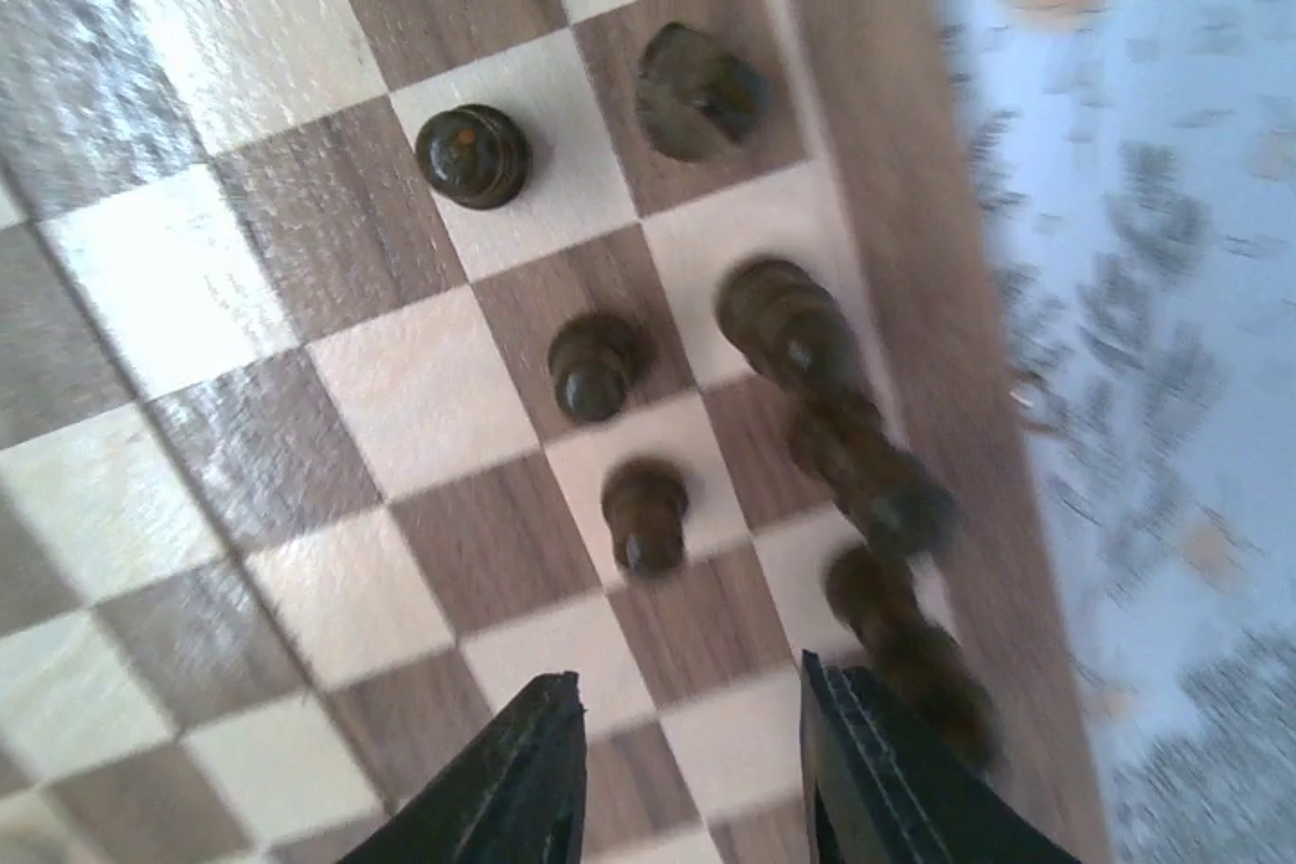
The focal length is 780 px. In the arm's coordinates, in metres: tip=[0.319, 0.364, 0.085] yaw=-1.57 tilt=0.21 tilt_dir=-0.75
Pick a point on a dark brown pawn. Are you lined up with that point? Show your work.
Dark brown pawn: pixel (645, 499)
Spot straight below the gripper: (674, 539)
Gap right in the picture ≈ -0.006 m
Gap up in the picture ≈ 0.013 m
Picture right, in the arm's axes = (cos(yaw), sin(yaw)) = (cos(-1.57), sin(-1.57)) = (0.001, -1.000)
Picture up, in the arm's axes = (-sin(yaw), cos(yaw)) = (1.000, 0.001)
Move = gap right × picture right + gap up × picture up = -0.006 × (0.001, -1.000) + 0.013 × (1.000, 0.001) = (0.013, 0.006) m
Target = tip + move = (0.319, 0.364) + (0.013, 0.006) = (0.332, 0.370) m
Length of the move = √(0.013² + 0.006²) = 0.014 m
Lined up (within 0.02 m)? 0.014 < 0.02, so yes
